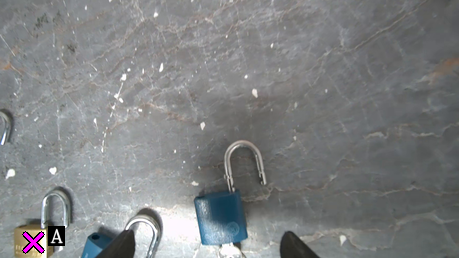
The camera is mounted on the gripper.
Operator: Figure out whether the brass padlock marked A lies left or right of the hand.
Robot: left
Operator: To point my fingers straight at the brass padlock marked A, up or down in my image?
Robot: down
